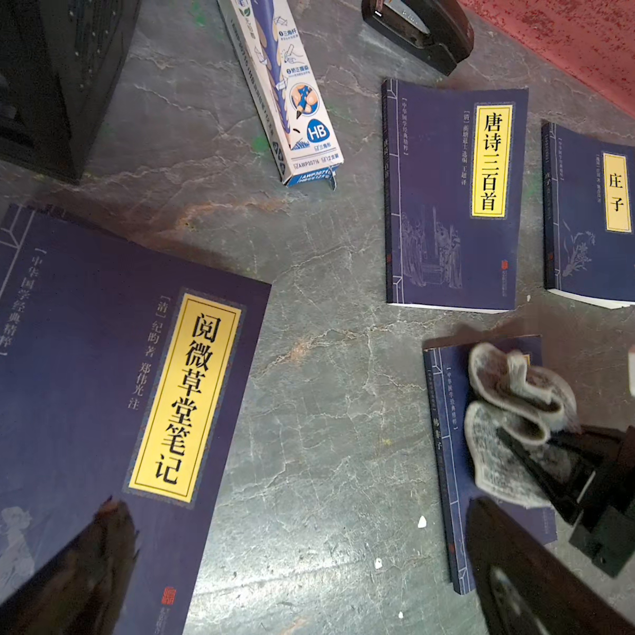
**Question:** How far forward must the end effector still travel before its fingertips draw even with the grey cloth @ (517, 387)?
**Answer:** ~16.9 centimetres.

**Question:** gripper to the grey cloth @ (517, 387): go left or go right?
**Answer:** Right.

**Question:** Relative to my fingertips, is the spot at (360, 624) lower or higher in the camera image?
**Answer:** Lower.

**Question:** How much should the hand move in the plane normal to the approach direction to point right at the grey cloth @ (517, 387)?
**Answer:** Right: 17.5 centimetres, down: 9.0 centimetres.

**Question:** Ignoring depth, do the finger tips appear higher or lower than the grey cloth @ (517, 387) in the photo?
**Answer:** Lower.

